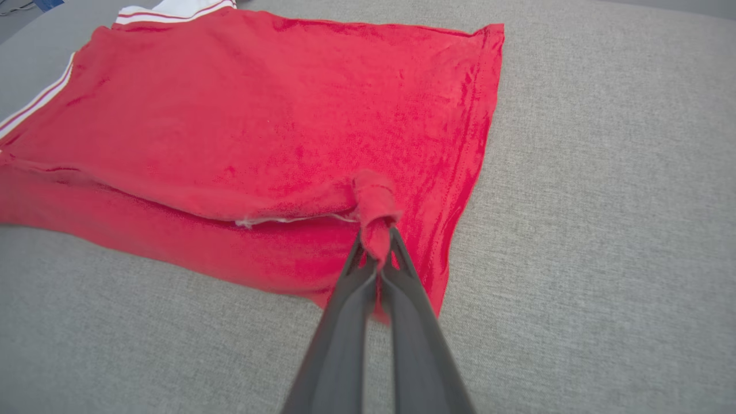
Identify whichever of pixel (424, 77) and pixel (646, 211) lies farther from the camera.

Pixel (424, 77)

From where this photo was taken, how far away is pixel (387, 134) in cm?

19.4 centimeters

From where the camera is, is pixel (547, 60) the more distant one compared to pixel (618, 388)?

Yes

distance camera pixel (463, 346)
I need it in cm.

14.3 centimeters

I'd like the distance from the camera to pixel (436, 66). I need it in cm.

21.5 centimeters

